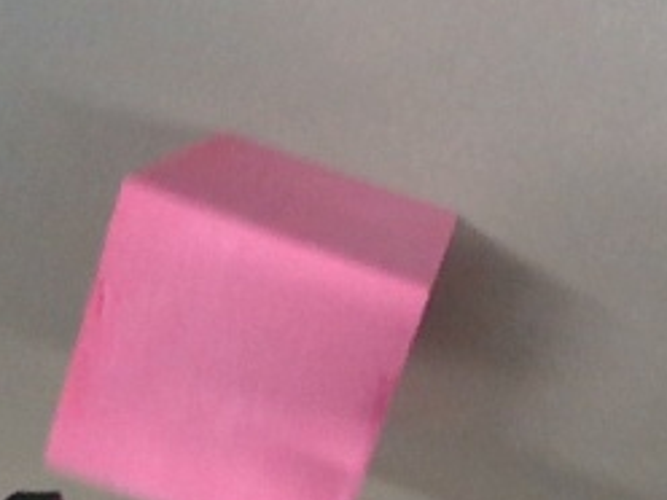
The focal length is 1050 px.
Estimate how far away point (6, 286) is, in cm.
25.7
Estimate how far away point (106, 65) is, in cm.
24.5
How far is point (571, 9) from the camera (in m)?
0.233
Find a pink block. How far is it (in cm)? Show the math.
Location: (264, 278)
Edges: (95, 286), (391, 391)
Size in pixels = sqrt((391 - 95)**2 + (391 - 286)**2) = 314 px
Physical size ~ 5.7 cm
Depth = focal length * physical size / size in pixels = 1050 * 5.7 / 314 = 19.1 cm
